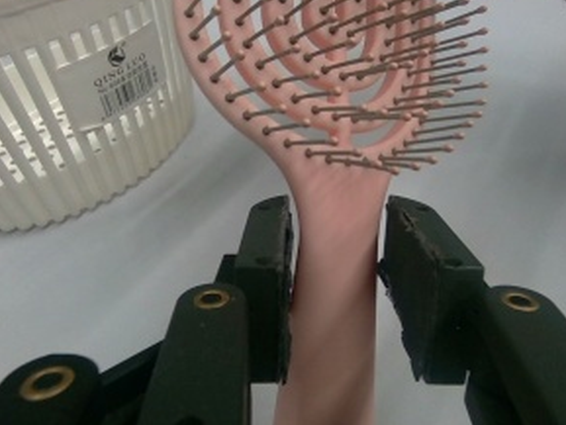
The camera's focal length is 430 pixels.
Question: Judging by the image, how wide do you think the label @ x=110, y=81 is in cm?
Answer: The label @ x=110, y=81 has a width of 2.6 cm.

